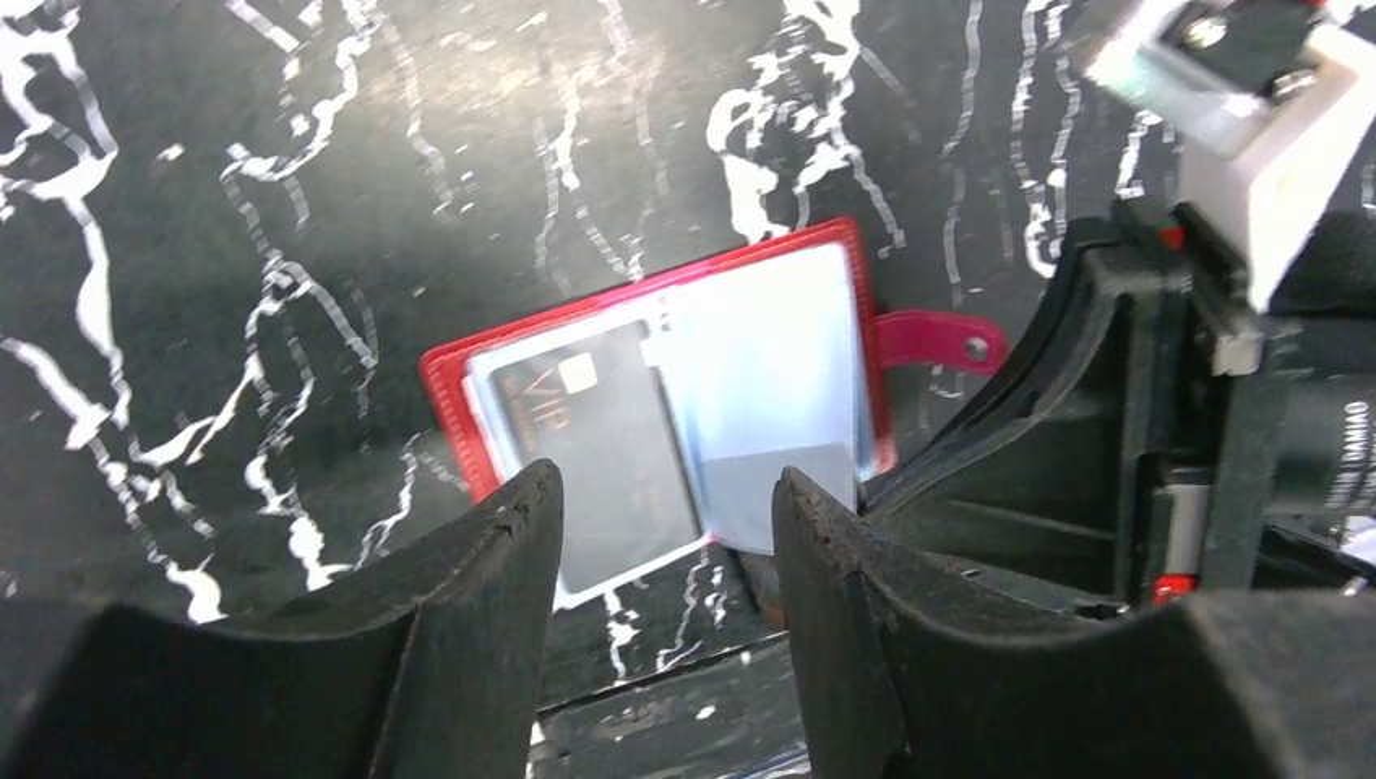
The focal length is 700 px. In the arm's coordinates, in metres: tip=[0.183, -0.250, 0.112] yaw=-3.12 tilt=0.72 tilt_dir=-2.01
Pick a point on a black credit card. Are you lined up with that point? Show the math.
Black credit card: at (580, 393)
Going straight down, the gripper lands at: (572, 393)
Gap right in the picture ≈ 0.002 m
Gap up in the picture ≈ -0.001 m
Picture right, in the arm's axes = (cos(yaw), sin(yaw)) = (cos(-3.12), sin(-3.12)) = (-1.000, -0.022)
Picture up, in the arm's axes = (-sin(yaw), cos(yaw)) = (0.022, -1.000)
Move = gap right × picture right + gap up × picture up = 0.002 × (-1.000, -0.022) + (-0.001) × (0.022, -1.000) = (-0.002, 0.001) m
Goal = tip + move = (0.183, -0.250) + (-0.002, 0.001) = (0.181, -0.249) m
Distance to move = √((-0.002)² + 0.001²) = 0.002 m
Lined up (within 0.02 m)? 0.002 < 0.02, so yes
